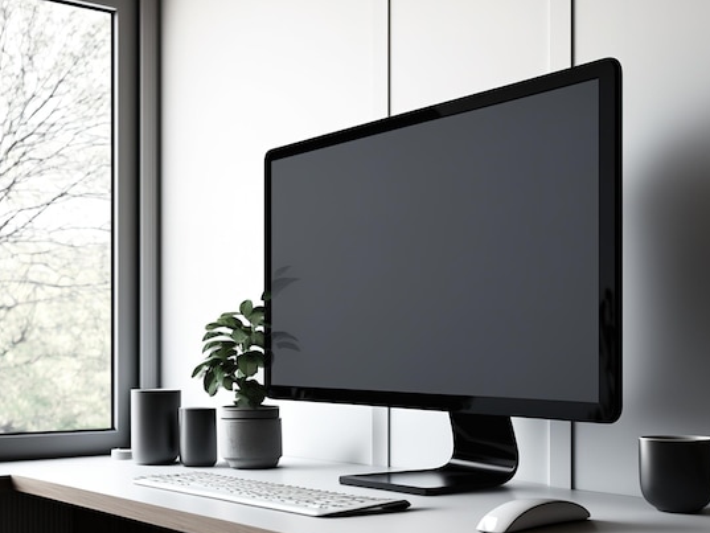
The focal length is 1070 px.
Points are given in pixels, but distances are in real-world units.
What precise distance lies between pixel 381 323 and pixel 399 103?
20.9 inches

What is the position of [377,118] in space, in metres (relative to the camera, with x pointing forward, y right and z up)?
(2.21, 0.05, 0.31)

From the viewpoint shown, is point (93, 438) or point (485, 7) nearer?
point (485, 7)

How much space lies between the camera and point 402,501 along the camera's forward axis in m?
1.54

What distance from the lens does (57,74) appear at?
2792mm

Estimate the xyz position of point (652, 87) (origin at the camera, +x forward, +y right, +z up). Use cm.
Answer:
(169, 47, 28)

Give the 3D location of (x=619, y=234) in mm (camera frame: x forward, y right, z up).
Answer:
(1459, 361, 43)

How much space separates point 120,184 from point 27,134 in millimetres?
278

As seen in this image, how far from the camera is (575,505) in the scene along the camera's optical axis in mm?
1394

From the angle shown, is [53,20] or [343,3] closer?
[343,3]

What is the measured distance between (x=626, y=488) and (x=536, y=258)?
1.36 ft

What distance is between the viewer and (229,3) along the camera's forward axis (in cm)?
271

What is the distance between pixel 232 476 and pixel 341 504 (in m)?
0.51

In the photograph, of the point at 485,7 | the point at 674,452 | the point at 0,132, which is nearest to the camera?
the point at 674,452

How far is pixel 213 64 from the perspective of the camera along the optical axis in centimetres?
275

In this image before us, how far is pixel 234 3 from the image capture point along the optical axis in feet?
8.83

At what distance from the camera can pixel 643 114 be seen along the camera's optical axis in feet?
5.59

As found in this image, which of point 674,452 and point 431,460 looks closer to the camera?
point 674,452

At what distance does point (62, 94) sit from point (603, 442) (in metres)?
1.75

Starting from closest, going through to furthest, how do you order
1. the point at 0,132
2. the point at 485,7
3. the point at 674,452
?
the point at 674,452 < the point at 485,7 < the point at 0,132

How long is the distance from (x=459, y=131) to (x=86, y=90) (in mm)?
1449

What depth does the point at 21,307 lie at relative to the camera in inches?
106

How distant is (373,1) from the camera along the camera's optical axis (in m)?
2.25
